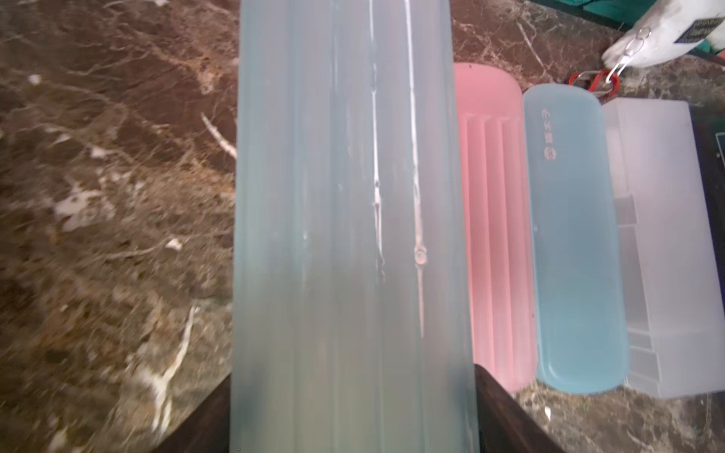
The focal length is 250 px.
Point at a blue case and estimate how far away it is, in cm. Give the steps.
Position in the image: (577, 268)
Opposite edges: (569, 85), (584, 393)
Size in the image = √((584 - 569)² + (393 - 85)²) = 308 px
True size ≈ 21.9 cm
Depth = focal length · true size / size in the image = 250 · 21.9 / 308 = 17.8 cm
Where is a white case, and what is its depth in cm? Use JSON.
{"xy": [643, 121], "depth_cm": 20.4}
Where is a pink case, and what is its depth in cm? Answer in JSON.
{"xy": [489, 99], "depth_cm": 19.4}
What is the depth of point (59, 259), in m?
0.16
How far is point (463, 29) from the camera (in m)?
0.22
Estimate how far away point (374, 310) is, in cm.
8.1
